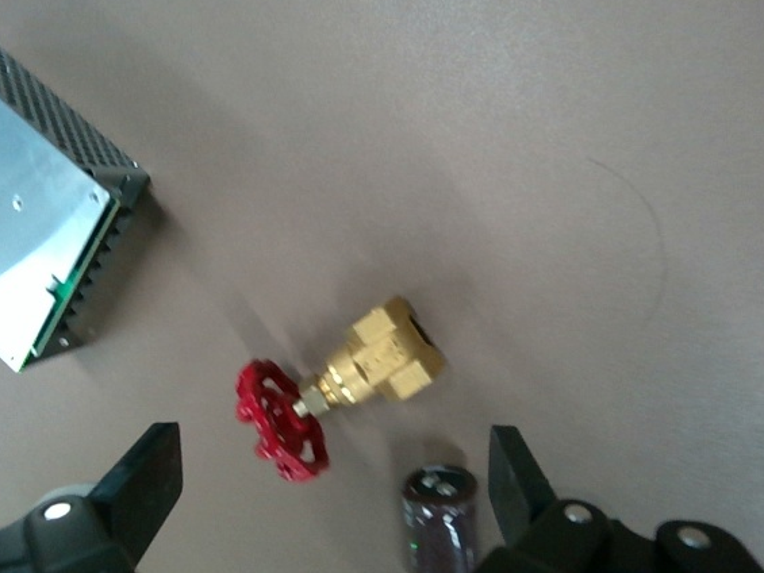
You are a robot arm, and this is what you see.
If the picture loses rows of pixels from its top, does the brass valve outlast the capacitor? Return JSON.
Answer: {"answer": "no"}
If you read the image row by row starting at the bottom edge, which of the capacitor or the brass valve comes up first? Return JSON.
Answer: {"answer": "the capacitor"}
